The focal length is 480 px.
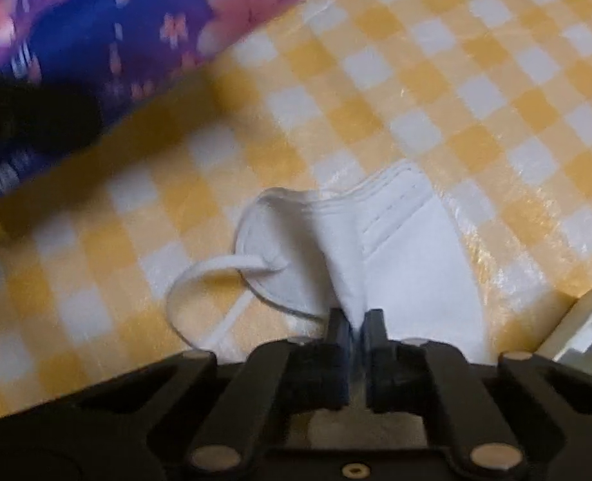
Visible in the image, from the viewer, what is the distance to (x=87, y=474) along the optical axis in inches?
2.08

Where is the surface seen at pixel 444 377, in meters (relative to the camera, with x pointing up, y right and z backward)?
(-0.024, 0.026, -0.079)

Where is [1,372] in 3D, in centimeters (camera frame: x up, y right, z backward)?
(-5.8, -12.7, -17.1)

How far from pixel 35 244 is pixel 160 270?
62mm

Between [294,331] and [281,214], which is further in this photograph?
[294,331]

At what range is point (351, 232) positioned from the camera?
5.59 inches

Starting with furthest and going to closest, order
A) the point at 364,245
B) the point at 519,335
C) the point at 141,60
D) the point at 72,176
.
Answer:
the point at 72,176 > the point at 519,335 > the point at 364,245 > the point at 141,60

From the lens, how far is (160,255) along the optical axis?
18.7 cm

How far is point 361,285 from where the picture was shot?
0.137 metres

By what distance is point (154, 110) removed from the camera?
208 mm

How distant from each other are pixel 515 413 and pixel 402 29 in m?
0.197

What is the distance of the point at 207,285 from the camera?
0.183 metres

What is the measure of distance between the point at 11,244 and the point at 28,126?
10.5 centimetres

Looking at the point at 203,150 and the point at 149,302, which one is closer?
the point at 149,302

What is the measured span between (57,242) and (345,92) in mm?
144

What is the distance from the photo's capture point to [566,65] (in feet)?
0.671

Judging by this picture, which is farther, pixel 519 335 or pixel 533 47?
pixel 533 47

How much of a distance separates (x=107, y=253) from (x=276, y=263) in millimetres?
79

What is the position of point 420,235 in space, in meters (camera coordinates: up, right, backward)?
(0.001, 0.040, -0.150)

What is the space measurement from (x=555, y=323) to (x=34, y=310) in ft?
0.708

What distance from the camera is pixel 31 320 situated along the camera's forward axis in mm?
178

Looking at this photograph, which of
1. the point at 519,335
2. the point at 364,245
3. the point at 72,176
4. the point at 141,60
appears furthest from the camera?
the point at 72,176

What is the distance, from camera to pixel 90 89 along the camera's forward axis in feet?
0.389
